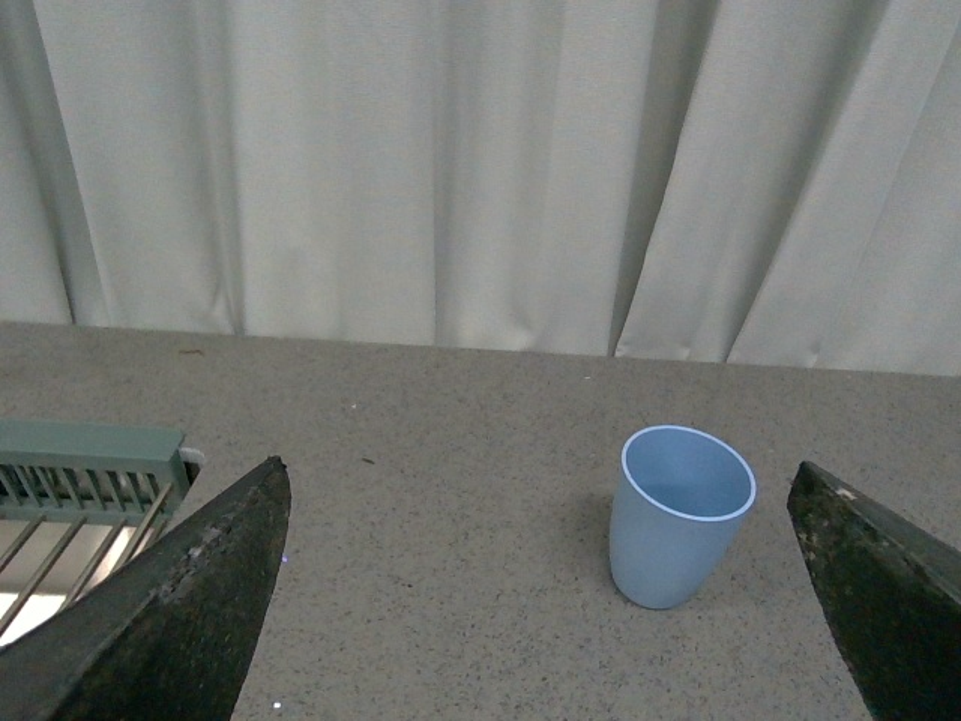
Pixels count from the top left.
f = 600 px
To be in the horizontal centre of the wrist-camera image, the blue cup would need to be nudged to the left.
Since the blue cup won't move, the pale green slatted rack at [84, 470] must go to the right in the image to meet it.
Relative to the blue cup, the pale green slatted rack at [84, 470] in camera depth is farther.
